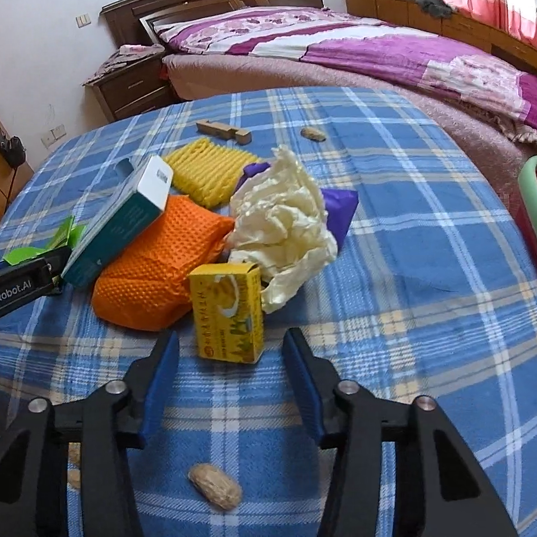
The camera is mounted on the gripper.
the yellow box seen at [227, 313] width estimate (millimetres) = 30
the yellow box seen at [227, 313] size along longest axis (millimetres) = 43
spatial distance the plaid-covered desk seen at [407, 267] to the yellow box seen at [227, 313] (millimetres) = 107
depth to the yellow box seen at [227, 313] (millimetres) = 112
